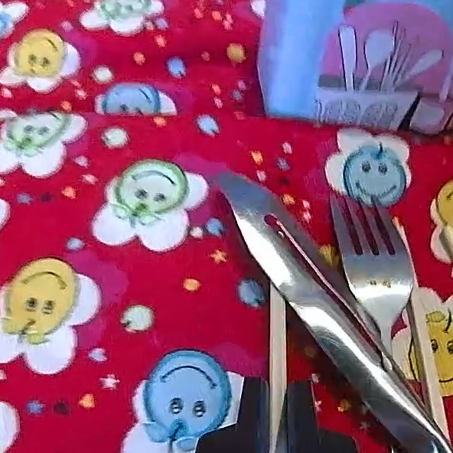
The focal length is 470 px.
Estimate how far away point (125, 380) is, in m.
0.131
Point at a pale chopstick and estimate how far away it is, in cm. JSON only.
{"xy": [278, 336], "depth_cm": 14.0}
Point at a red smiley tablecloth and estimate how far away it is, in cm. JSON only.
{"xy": [10, 282], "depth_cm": 13.7}
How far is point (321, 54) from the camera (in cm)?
16.0
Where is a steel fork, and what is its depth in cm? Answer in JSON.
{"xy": [373, 259], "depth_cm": 15.3}
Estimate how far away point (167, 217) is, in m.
0.156
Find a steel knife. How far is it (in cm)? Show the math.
Location: (324, 313)
Edges: (330, 360), (370, 330)
Size in pixels = √((370 - 330)² + (360 - 330)²) = 50 px
Real size ≈ 1.5 cm
Distance from the camera = focal length × real size / size in pixels = 470 × 1.5 / 50 = 14.1 cm
